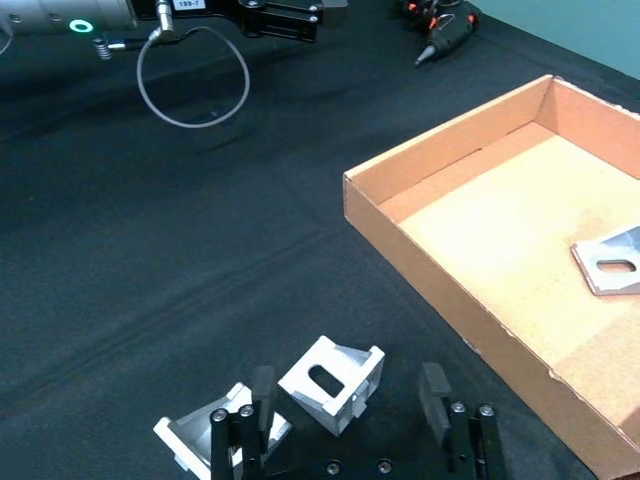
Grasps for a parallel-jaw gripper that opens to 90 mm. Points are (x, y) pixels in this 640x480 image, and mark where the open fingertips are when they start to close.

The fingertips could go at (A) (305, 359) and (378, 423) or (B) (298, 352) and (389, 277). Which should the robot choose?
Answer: A

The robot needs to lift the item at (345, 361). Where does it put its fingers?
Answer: [[291, 452], [387, 341]]

